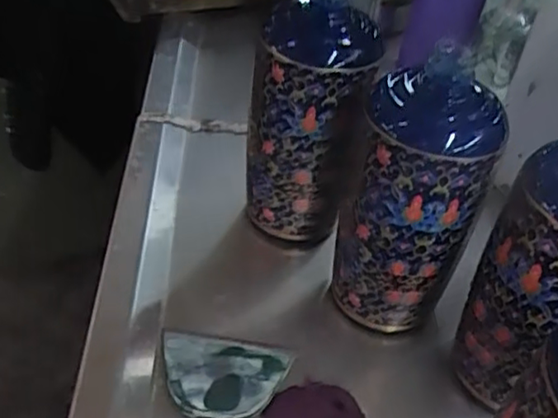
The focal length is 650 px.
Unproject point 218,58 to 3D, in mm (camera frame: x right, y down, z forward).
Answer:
(-68, -168, 731)

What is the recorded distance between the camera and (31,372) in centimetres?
106.6

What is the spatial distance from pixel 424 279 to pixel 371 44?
152mm

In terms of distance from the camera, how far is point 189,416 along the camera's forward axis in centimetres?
37.4

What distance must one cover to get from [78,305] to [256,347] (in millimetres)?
834

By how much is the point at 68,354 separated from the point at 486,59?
80.7 centimetres

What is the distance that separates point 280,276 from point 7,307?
2.880 ft

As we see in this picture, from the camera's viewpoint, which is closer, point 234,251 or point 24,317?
point 234,251

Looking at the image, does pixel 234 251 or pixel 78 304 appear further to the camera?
pixel 78 304

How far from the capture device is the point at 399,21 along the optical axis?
783 mm

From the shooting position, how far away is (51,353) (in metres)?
1.095

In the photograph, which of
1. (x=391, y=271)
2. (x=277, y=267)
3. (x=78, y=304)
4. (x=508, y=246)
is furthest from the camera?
(x=78, y=304)

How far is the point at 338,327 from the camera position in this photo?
0.442 metres

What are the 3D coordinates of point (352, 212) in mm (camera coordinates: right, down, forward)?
(45, 2, 391)

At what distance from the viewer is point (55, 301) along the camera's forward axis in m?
1.203

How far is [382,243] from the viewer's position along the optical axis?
37.8 centimetres

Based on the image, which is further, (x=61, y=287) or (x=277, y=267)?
(x=61, y=287)

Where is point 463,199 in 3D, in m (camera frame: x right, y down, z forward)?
(0.102, -0.005, 0.353)

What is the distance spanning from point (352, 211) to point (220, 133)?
0.234 m

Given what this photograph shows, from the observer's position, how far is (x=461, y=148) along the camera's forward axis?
0.347 metres

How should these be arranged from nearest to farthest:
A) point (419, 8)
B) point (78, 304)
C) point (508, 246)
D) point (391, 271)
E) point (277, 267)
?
point (508, 246) < point (391, 271) < point (277, 267) < point (419, 8) < point (78, 304)

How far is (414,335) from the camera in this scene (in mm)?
438

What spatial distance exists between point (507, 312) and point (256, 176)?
20.0cm
